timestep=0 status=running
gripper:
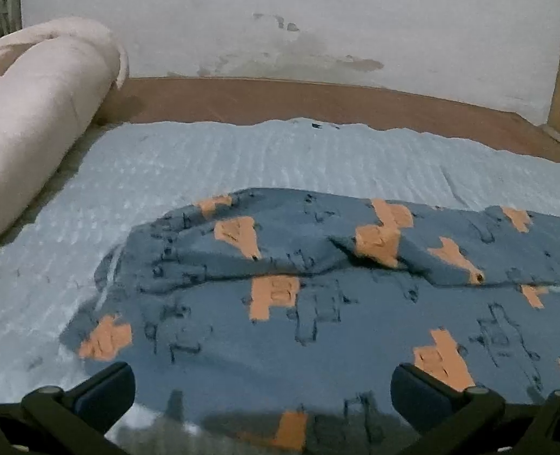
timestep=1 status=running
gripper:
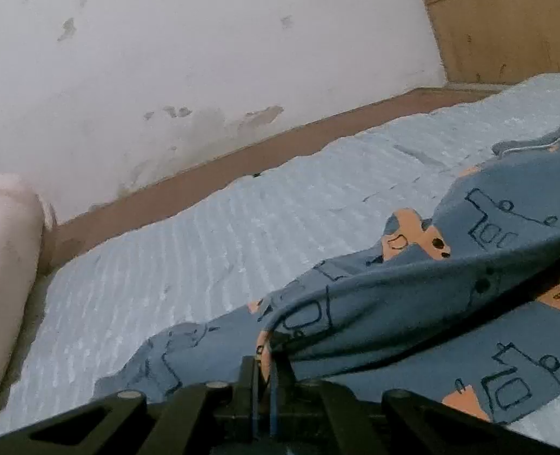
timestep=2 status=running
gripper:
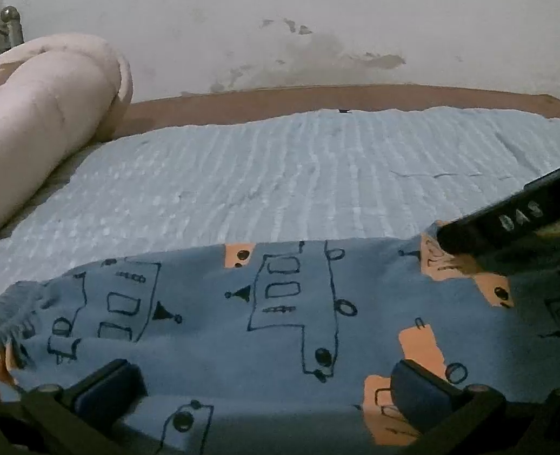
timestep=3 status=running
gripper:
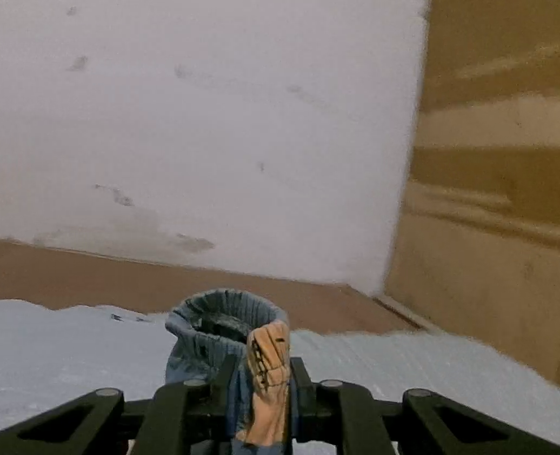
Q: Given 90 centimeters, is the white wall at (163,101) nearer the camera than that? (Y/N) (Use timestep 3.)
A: N.
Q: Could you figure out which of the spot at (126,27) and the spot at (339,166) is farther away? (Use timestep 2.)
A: The spot at (126,27).
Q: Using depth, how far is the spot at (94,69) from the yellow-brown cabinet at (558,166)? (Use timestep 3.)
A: 163.0 centimeters.
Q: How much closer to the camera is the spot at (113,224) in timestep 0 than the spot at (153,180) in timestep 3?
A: 102.1 centimeters.
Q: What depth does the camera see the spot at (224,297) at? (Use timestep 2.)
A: 18.9 centimeters.
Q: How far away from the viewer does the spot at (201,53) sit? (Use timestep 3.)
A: 147.9 centimeters.
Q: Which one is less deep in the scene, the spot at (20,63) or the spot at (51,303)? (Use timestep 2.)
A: The spot at (51,303).
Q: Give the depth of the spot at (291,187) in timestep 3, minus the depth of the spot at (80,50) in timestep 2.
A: 88.5 centimeters.
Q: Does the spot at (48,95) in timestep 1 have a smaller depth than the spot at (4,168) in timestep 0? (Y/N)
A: N.
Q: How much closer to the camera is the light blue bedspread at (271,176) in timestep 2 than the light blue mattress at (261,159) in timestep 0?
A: 22.6 centimeters.
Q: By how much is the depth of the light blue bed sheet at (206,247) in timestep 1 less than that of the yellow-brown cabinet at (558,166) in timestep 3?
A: 39.7 centimeters.
